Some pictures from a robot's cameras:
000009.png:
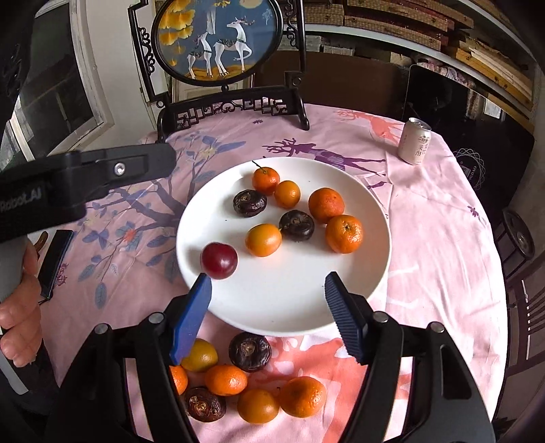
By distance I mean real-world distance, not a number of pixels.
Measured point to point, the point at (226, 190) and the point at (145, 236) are 5.6 inches apart.
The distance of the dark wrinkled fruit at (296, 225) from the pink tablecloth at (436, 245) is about 8.2 inches.
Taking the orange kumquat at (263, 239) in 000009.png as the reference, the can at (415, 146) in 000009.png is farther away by 4.1 inches.
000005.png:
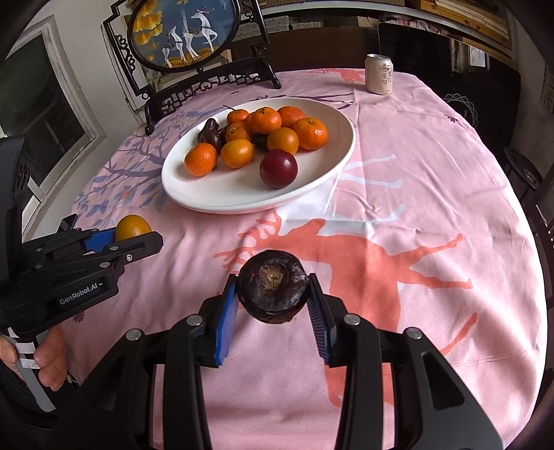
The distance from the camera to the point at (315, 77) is 18.8 inches.
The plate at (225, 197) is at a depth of 9.0 inches.
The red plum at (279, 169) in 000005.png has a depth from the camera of 7.9 inches.
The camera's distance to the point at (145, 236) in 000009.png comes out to 10.8 inches.
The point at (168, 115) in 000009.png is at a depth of 17.7 inches.
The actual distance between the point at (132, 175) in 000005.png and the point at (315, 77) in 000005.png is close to 20.5 inches.
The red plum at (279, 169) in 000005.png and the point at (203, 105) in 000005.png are 17.1 inches apart.
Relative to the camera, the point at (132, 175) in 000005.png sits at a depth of 13.6 inches.
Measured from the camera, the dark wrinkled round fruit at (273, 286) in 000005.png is 4.1 inches away.
